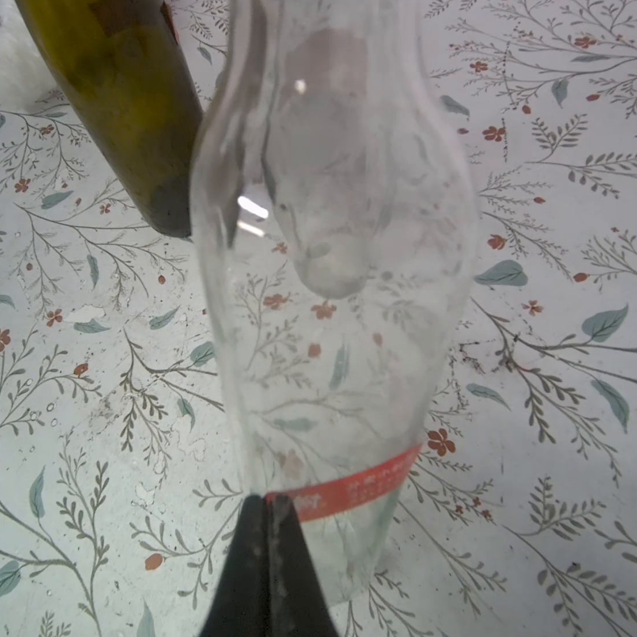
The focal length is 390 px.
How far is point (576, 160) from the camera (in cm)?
29.4
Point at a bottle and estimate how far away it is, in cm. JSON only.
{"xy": [94, 10], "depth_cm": 19.3}
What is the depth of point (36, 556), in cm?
23.6
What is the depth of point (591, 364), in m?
0.23
